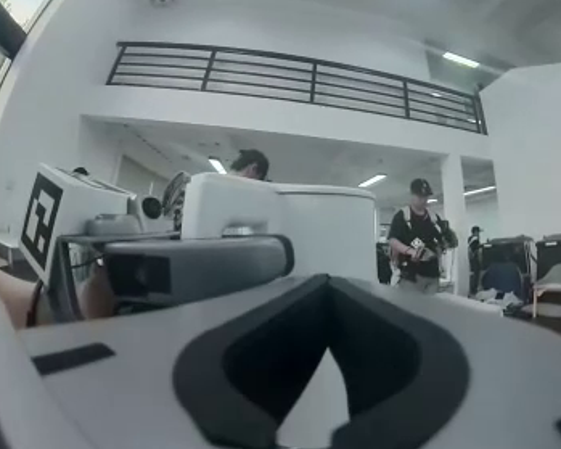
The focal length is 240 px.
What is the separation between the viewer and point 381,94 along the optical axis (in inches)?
111.37

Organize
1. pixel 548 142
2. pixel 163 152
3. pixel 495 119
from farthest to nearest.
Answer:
pixel 163 152 > pixel 495 119 > pixel 548 142

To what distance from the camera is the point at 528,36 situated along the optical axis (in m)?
2.266

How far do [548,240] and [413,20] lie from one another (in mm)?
4074

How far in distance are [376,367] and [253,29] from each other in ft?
12.859

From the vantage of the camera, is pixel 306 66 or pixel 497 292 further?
pixel 306 66

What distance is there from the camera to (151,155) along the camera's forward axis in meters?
4.265

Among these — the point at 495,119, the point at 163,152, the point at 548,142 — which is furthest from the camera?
the point at 163,152

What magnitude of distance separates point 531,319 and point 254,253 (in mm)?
2298

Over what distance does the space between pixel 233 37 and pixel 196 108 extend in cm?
123.1

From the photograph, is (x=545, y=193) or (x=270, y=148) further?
(x=270, y=148)

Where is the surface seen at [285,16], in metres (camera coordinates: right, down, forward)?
(-0.084, -3.038, 2.827)

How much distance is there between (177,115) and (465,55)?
499.8 centimetres

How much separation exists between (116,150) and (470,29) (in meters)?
6.612

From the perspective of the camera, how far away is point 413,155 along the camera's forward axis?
294.4 centimetres

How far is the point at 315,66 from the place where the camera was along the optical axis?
9.227 ft

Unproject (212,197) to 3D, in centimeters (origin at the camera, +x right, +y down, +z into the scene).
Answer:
(-4.7, -1.8, 17.1)

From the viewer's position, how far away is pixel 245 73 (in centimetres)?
282.2

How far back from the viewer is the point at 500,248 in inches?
81.86

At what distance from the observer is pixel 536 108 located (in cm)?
174.9

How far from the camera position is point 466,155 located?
2.705 meters

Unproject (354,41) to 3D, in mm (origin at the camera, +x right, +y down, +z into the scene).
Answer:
(1010, -2715, 2836)
